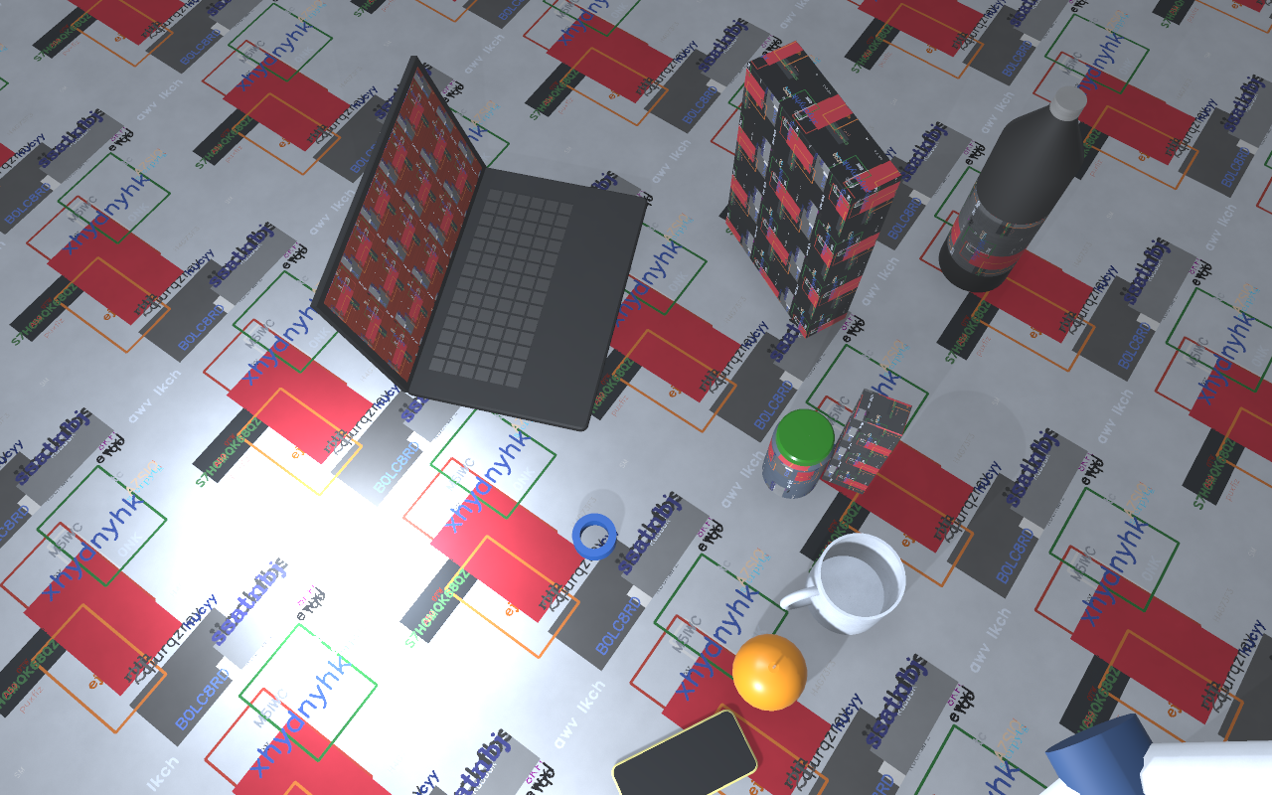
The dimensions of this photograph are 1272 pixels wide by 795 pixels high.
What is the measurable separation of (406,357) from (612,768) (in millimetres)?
515

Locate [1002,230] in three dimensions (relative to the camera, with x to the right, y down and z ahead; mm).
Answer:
(409, -187, 1106)

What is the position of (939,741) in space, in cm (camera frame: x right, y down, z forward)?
(31.6, 35.8, 103.0)

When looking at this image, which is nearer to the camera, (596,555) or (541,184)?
(596,555)

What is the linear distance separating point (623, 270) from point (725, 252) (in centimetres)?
13.4

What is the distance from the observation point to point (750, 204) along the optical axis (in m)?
1.168

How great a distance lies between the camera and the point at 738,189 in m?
1.181

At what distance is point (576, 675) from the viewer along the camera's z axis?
105.9 cm

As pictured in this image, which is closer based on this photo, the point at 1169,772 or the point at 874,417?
the point at 1169,772

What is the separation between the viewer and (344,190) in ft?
4.267

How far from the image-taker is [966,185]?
1295 millimetres

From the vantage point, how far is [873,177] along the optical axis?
946 mm

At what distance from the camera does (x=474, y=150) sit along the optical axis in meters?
1.266

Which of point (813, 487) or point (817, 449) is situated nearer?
point (817, 449)

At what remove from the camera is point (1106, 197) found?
1.286 meters

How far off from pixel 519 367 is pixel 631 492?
0.668ft

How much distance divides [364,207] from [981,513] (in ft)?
2.503

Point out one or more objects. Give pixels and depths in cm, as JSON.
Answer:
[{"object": "laptop", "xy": [477, 270], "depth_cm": 123.8}]
